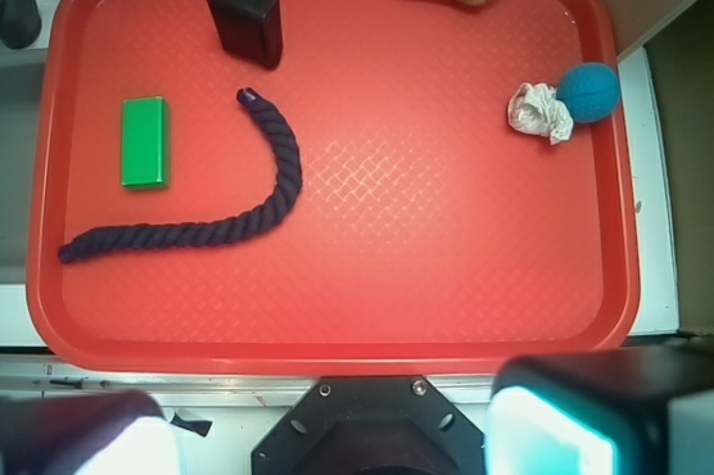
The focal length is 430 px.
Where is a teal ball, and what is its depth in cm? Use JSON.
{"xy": [590, 93], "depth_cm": 27.3}
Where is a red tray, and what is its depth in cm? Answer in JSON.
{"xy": [333, 351], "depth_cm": 27.4}
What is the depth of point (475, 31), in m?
0.31
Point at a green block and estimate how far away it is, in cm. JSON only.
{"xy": [144, 141], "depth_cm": 28.2}
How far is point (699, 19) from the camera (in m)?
0.27
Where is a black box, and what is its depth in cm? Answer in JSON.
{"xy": [247, 21], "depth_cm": 26.4}
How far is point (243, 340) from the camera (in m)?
0.28
